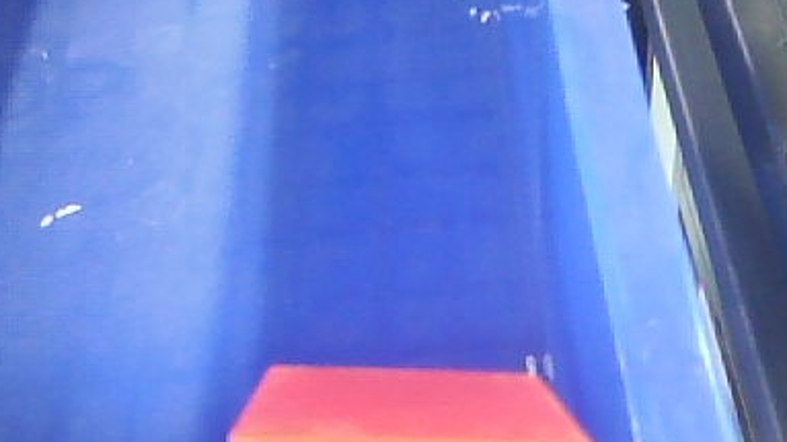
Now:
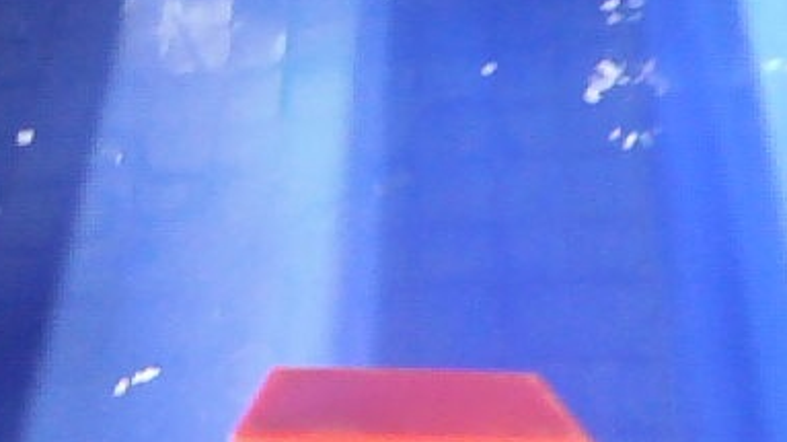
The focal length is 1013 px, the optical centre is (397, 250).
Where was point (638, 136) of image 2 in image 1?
[491, 13]
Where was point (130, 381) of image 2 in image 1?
[55, 215]
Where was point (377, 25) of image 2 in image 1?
out of view
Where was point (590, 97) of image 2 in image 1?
out of view
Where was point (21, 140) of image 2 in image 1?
out of view
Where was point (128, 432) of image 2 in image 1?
[56, 255]
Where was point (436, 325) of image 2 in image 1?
[320, 159]
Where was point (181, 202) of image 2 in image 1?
[100, 84]
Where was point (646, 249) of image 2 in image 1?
[497, 93]
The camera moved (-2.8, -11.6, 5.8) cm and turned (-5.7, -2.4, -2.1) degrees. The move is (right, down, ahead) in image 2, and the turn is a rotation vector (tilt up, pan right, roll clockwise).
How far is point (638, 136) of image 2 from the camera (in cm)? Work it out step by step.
In image 1: (491, 13)
Lens distortion: small
Without the rotation = (491, 13) rotated by (5.7, 2.4, 2.1) degrees = (548, -93)
Parallax in y = -93 - 136 = -229 px
Pixels from centre = -93 - 250 = -343 px
Depth = (focal length × move down - pixels from centre × move ahead) / parallax = (1013 × (-11.6) - (-343) × 5.8) / (-229) = (-11750.8 - (-1989.4)) / (-229) = -9761.4 / (-229) = 42.6 cm
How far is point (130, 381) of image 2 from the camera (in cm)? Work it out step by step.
In image 1: (55, 215)
Lens distortion: small
Without the rotation = (55, 215) rotated by (5.7, 2.4, 2.1) degrees = (102, 103)
Parallax in y = 103 - 381 = -278 px
Pixels from centre = 103 - 250 = -147 px
Depth = (focal length × move down - pixels from centre × move ahead) / parallax = (1013 × (-11.6) - (-147) × 5.8) / (-278) = (-11750.8 - (-852.6)) / (-278) = -10898.2 / (-278) = 39.2 cm
